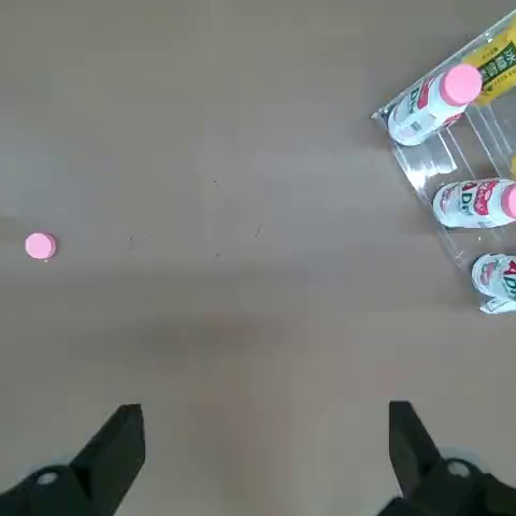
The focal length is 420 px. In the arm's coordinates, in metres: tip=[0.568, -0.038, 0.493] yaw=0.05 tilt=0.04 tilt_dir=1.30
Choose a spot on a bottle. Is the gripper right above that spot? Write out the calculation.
Bottle: at (435, 102)
Going straight down, the gripper lands at: (284, 269)
Gap right in the image ≈ 0.169 m
Gap up in the image ≈ 0.199 m
Image right, in the arm's axes = (cos(yaw), sin(yaw)) = (cos(0.05), sin(0.05)) = (0.999, 0.050)
Image up, in the arm's axes = (-sin(yaw), cos(yaw)) = (-0.050, 0.999)
Move = gap right × image right + gap up × image up = 0.169 × (0.999, 0.050) + 0.199 × (-0.050, 0.999) = (0.159, 0.207) m
Target = tip + move = (0.568, -0.038) + (0.159, 0.207) = (0.727, 0.169) m
Distance to move = √(0.159² + 0.207²) = 0.261 m
Lined up (within 0.02 m)? 0.261 ≥ 0.02, so no
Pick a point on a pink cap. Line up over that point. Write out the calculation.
Pink cap: at (461, 83)
Going straight down, the gripper lands at: (284, 269)
Gap right in the image ≈ 0.186 m
Gap up in the image ≈ 0.210 m
Image right, in the arm's axes = (cos(yaw), sin(yaw)) = (cos(0.05), sin(0.05)) = (0.999, 0.050)
Image up, in the arm's axes = (-sin(yaw), cos(yaw)) = (-0.050, 0.999)
Move = gap right × image right + gap up × image up = 0.186 × (0.999, 0.050) + 0.210 × (-0.050, 0.999) = (0.175, 0.219) m
Target = tip + move = (0.568, -0.038) + (0.175, 0.219) = (0.743, 0.181) m
Distance to move = √(0.175² + 0.219²) = 0.280 m
Lined up before the move (within 0.02 m)? 0.280 ≥ 0.02, so no
